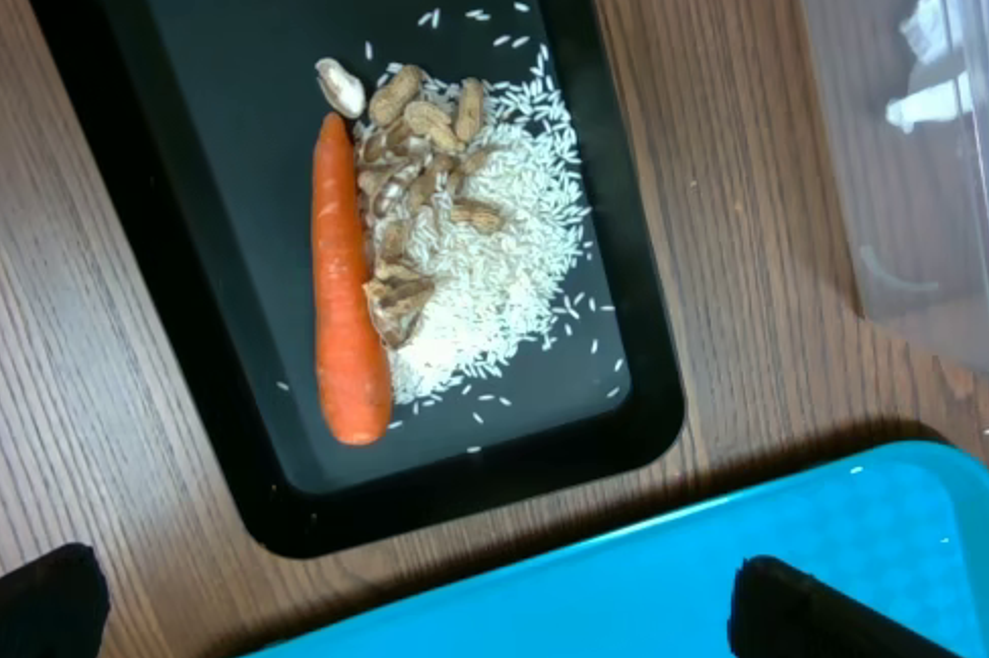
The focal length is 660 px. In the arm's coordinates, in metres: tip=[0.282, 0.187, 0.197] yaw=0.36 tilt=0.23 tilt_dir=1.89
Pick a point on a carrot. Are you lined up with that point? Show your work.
Carrot: at (352, 368)
Where the gripper would land: (415, 334)
Gap right in the picture ~ -0.026 m
Gap up in the picture ~ -0.014 m
Picture right, in the arm's axes = (cos(yaw), sin(yaw)) = (cos(0.36), sin(0.36)) = (0.936, 0.352)
Picture up, in the arm's axes = (-sin(yaw), cos(yaw)) = (-0.352, 0.936)
Move = gap right * picture right + gap up * picture up = -0.026 * (0.936, 0.352) + (-0.014) * (-0.352, 0.936) = (-0.019, -0.022) m
Target = tip + move = (0.282, 0.187) + (-0.019, -0.022) = (0.263, 0.165) m
Distance to move = sqrt((-0.019)**2 + (-0.022)**2) = 0.029 m
Lined up (within 0.02 m)? 0.029 >= 0.02, so no
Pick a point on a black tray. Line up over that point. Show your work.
Black tray: at (185, 55)
Where the gripper would land: (415, 334)
Gap right in the picture ~ -0.095 m
Gap up in the picture ~ 0.109 m
Picture right, in the arm's axes = (cos(yaw), sin(yaw)) = (cos(0.36), sin(0.36)) = (0.936, 0.352)
Picture up, in the arm's axes = (-sin(yaw), cos(yaw)) = (-0.352, 0.936)
Move = gap right * picture right + gap up * picture up = -0.095 * (0.936, 0.352) + 0.109 * (-0.352, 0.936) = (-0.127, 0.069) m
Target = tip + move = (0.282, 0.187) + (-0.127, 0.069) = (0.155, 0.256) m
Distance to move = sqrt((-0.127)**2 + 0.069**2) = 0.145 m
Already lined up (within 0.02 m)? 0.145 >= 0.02, so no
